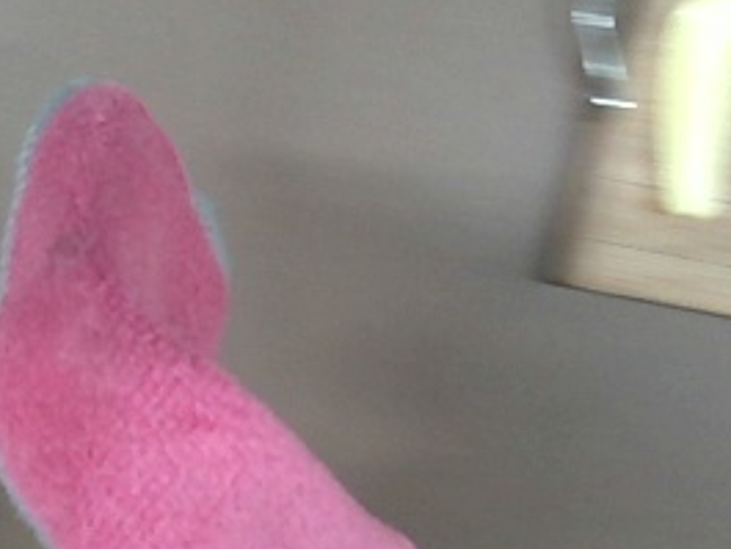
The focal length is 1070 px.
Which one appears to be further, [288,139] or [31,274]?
[288,139]

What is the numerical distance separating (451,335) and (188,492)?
0.27 metres

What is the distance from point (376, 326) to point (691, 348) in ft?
0.41

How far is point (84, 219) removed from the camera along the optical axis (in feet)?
0.54

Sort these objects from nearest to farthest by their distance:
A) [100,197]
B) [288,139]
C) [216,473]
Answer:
[216,473], [100,197], [288,139]

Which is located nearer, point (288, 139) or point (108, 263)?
point (108, 263)

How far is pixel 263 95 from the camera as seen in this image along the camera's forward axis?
386 millimetres

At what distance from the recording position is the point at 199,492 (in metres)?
0.14

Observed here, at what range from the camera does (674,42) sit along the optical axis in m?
0.40

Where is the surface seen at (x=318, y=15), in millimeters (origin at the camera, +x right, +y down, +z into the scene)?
(-18, -90, 387)

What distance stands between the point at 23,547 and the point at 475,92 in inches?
9.37

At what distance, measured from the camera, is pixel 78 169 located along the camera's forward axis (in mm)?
173

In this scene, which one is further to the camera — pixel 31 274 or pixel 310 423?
pixel 310 423

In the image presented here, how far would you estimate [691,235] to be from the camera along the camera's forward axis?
413mm

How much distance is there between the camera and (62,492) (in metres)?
0.14

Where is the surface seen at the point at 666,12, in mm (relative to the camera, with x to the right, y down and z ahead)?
(104, -91, 401)

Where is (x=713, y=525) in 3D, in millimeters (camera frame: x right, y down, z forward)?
(140, 103, 446)

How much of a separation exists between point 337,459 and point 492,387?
65 mm

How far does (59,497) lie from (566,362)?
303 millimetres

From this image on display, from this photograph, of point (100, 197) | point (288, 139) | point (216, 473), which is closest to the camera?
point (216, 473)

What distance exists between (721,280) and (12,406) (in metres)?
0.33

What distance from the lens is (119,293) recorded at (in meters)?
0.16

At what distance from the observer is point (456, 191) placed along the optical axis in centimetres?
40.6
